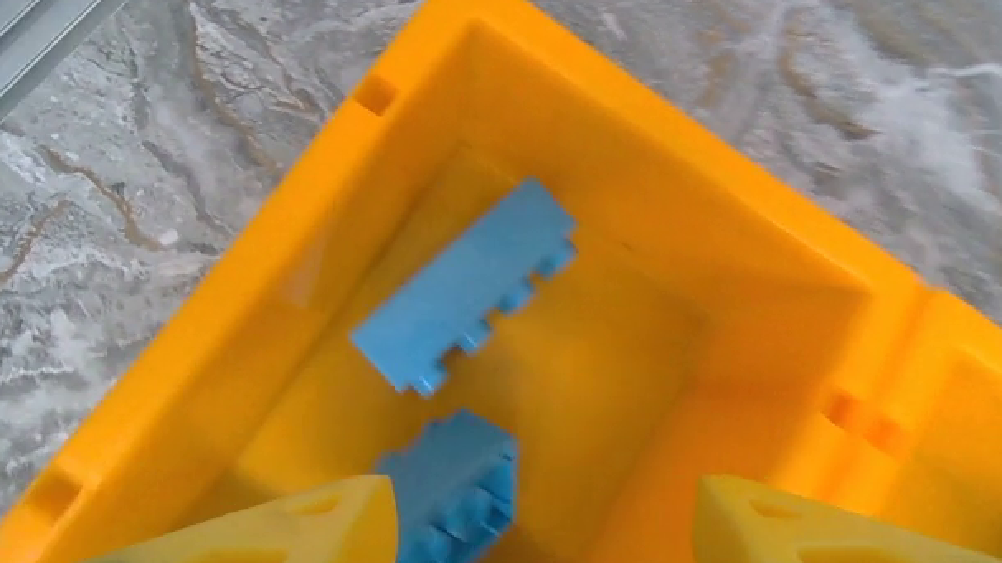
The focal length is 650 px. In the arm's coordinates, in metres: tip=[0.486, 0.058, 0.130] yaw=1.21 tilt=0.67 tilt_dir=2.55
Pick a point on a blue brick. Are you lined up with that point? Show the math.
Blue brick: pixel (448, 512)
Spot straight below the gripper: (496, 468)
Error right in the picture ≈ -0.011 m
Error up in the picture ≈ -0.008 m
Picture right, in the arm's axes = (cos(yaw), sin(yaw)) = (cos(1.21), sin(1.21)) = (0.353, 0.936)
Picture up, in the arm's axes = (-sin(yaw), cos(yaw)) = (-0.936, 0.353)
Move = error right × picture right + error up × picture up = -0.011 × (0.353, 0.936) + (-0.008) × (-0.936, 0.353) = (0.004, -0.013) m
New position = tip + move = (0.486, 0.058) + (0.004, -0.013) = (0.490, 0.045) m
Distance to move = √(0.004² + (-0.013)²) = 0.014 m
Lined up (within 0.02 m)? 0.014 < 0.02, so yes
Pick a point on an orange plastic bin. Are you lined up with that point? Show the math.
Orange plastic bin: pixel (545, 53)
Spot straight below the gripper: (496, 468)
Error right in the picture ≈ 0.005 m
Error up in the picture ≈ 0.086 m
Picture right, in the arm's axes = (cos(yaw), sin(yaw)) = (cos(1.21), sin(1.21)) = (0.353, 0.936)
Picture up, in the arm's axes = (-sin(yaw), cos(yaw)) = (-0.936, 0.353)
Move = error right × picture right + error up × picture up = 0.005 × (0.353, 0.936) + 0.086 × (-0.936, 0.353) = (-0.079, 0.035) m
New position = tip + move = (0.486, 0.058) + (-0.079, 0.035) = (0.407, 0.093) m
Distance to move = √((-0.079)² + 0.035²) = 0.086 m
Lined up (within 0.02 m)? 0.086 ≥ 0.02, so no
